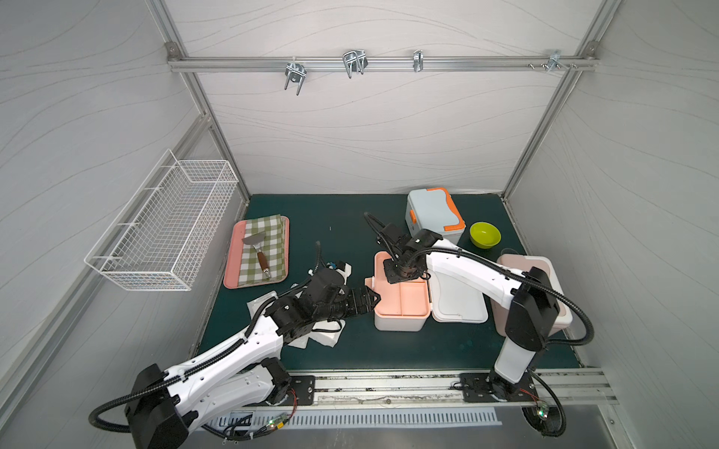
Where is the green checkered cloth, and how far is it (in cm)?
(273, 246), 105.0 cm
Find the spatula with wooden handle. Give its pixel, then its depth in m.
(259, 237), 1.082 m
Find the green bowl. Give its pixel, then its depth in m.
(483, 234), 1.086 m
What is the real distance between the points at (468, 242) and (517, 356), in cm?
54.8
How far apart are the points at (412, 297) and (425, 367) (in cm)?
20.3
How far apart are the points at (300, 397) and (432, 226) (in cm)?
63.7
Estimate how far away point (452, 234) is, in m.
0.910
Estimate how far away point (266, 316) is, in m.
0.531
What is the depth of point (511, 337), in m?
0.504
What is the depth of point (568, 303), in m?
0.425
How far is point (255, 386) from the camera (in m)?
0.596
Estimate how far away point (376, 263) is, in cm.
86.4
